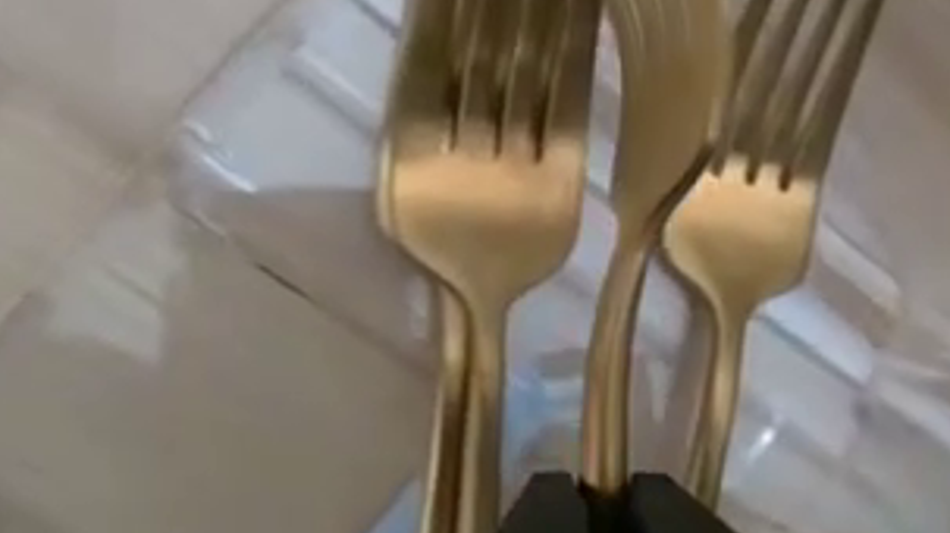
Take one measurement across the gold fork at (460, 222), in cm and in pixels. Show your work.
Physical size ≈ 2.6 cm
Endpoints: (384, 215), (575, 233)
Size in pixels = sqrt((575 - 384)^2 + (233 - 215)^2) = 192 px
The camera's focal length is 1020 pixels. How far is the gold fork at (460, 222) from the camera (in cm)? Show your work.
Distance = focal length * physical size / size in pixels = 1020 * 2.6 / 192 = 13.8 cm
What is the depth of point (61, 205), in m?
0.135
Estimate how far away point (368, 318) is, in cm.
14.3
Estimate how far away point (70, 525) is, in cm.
13.8
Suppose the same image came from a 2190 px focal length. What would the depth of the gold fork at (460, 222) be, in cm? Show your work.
Distance = focal length * physical size / size in pixels = 2190 * 2.6 / 192 = 29.7 cm
